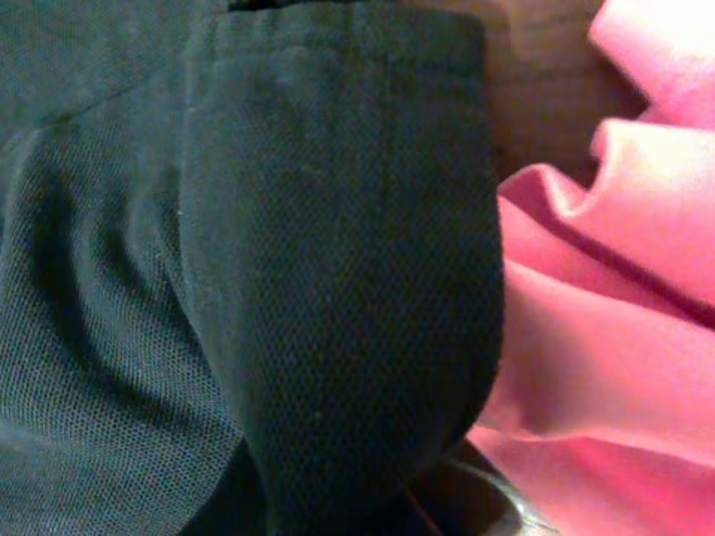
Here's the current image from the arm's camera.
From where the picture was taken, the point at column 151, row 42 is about 9.9 cm away.
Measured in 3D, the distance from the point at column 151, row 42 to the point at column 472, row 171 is 7.5 cm.
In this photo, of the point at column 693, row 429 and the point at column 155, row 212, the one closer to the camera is the point at column 693, row 429.
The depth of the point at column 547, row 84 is 7.9 cm.
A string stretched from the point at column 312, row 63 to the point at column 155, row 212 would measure 5.0 cm.
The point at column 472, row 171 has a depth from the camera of 7.2 cm.
